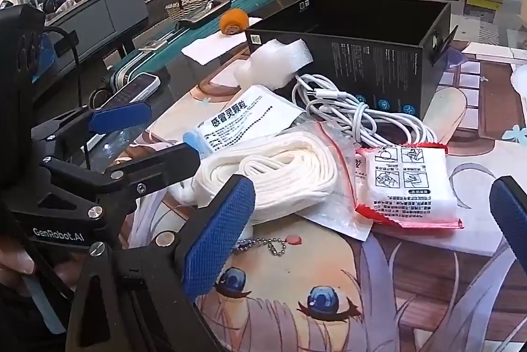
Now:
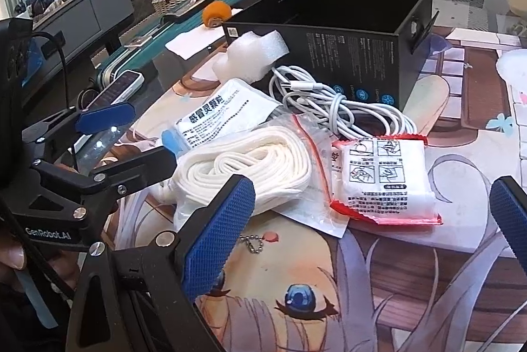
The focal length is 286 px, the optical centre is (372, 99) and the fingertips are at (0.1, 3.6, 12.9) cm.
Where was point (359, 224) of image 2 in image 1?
[383, 228]
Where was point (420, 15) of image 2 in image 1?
[440, 29]
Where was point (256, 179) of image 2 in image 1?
[281, 182]
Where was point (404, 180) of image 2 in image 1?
[428, 186]
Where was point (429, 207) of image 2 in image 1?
[450, 212]
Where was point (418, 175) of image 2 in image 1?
[441, 181]
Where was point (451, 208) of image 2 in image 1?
[470, 213]
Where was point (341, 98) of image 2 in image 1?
[364, 107]
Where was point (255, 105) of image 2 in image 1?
[278, 111]
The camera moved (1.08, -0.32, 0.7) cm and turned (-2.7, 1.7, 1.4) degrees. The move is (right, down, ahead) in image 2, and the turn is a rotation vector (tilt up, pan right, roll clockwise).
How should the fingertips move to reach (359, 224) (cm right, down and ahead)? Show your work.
Same point in image 1: (383, 228)
Lens distortion: too large to triangulate
Depth by eye ≈ 15.9 cm
Right of the camera ≈ -0.8 cm
Down from the camera ≈ 7.4 cm
From the fingertips = (right, down, depth) − fingertips = (-0.8, 7.4, 15.9) − (0.1, 3.6, 12.9) = (-0.9, 3.8, 3.0) cm
If I closed now, would that point be between the fingertips? no
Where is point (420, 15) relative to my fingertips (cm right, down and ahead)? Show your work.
Same point in image 1: (440, 29)
Lens distortion: too large to triangulate
Depth by eye ≈ 23.8 cm
Right of the camera ≈ 4.2 cm
Down from the camera ≈ -7.3 cm
From the fingertips = (right, down, depth) − fingertips = (4.2, -7.3, 23.8) − (0.1, 3.6, 12.9) = (4.1, -10.9, 10.9) cm
If I closed now, would that point be between the fingertips? no
